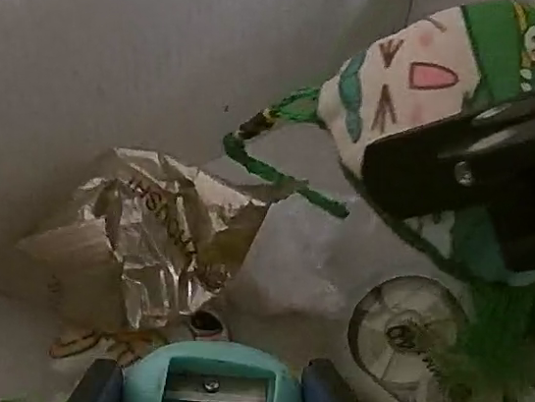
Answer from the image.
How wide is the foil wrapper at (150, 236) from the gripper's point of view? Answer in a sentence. The span of the foil wrapper at (150, 236) from edge to edge is 5.9 centimeters.
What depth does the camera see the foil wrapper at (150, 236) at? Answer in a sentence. From the viewpoint of this photo, the foil wrapper at (150, 236) is 20.0 centimeters away.
